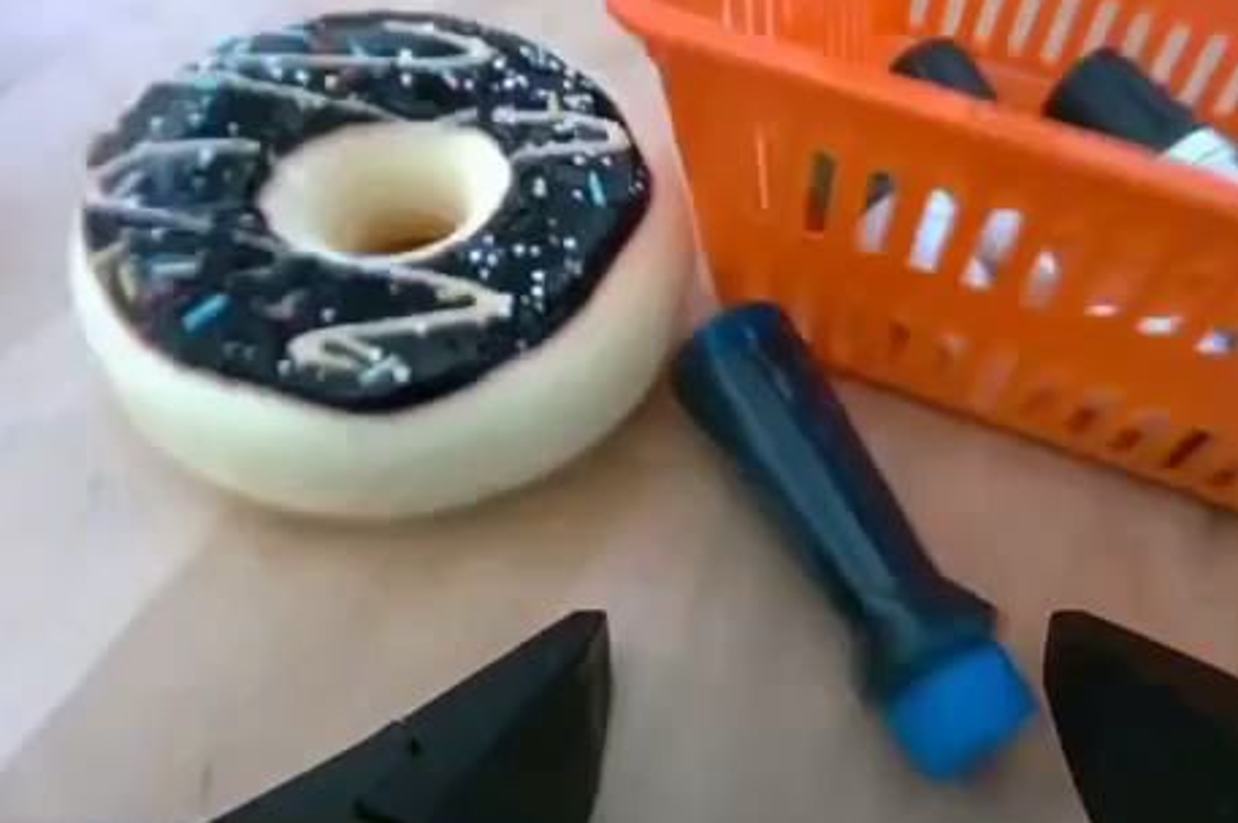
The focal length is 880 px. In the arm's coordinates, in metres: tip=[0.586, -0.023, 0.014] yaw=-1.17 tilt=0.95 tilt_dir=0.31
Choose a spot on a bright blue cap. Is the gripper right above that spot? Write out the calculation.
Bright blue cap: at (960, 713)
Going straight down, the gripper lands at: (825, 640)
Error right in the image ≈ 0.014 m
Error up in the image ≈ -0.011 m
Image right, in the arm's axes = (cos(yaw), sin(yaw)) = (cos(-1.17), sin(-1.17)) = (0.390, -0.921)
Image up, in the arm's axes = (-sin(yaw), cos(yaw)) = (0.921, 0.390)
Move = error right × image right + error up × image up = 0.014 × (0.390, -0.921) + (-0.011) × (0.921, 0.390) = (-0.005, -0.017) m
Goal = tip + move = (0.586, -0.023) + (-0.005, -0.017) = (0.581, -0.040) m
Length of the move = √((-0.005)² + (-0.017)²) = 0.018 m
Lined up (within 0.02 m)? 0.018 < 0.02, so yes
